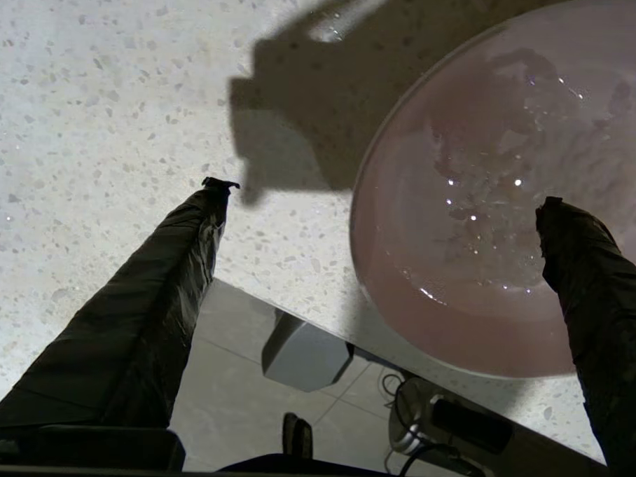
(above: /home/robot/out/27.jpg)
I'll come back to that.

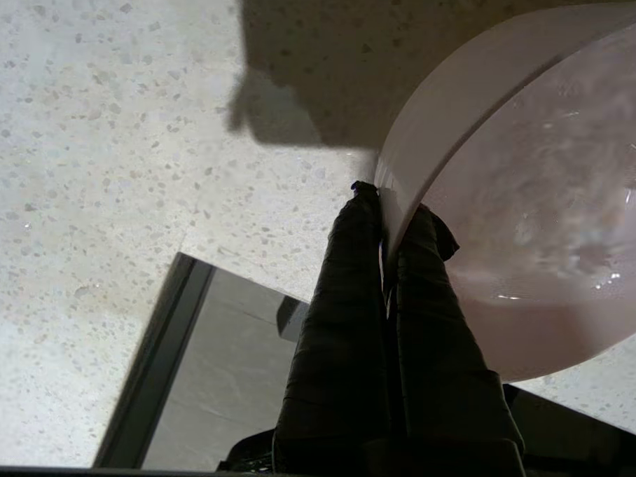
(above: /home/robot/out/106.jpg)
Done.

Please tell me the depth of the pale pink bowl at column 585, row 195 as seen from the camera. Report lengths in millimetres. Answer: 161
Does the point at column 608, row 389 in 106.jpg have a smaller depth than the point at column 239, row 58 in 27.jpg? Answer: Nope.
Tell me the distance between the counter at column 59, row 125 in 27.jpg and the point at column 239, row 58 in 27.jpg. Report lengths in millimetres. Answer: 75
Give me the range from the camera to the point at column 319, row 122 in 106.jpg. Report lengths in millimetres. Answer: 170
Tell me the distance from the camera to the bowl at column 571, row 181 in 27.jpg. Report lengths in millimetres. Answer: 165
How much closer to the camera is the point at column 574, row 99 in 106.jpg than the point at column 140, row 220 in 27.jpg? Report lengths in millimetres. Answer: 52
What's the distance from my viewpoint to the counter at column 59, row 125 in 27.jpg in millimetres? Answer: 174
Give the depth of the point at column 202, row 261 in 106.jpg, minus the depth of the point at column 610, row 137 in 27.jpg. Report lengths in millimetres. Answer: 65
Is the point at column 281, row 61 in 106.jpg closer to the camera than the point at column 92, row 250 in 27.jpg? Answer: Yep.
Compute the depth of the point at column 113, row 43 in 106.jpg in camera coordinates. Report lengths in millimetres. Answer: 154
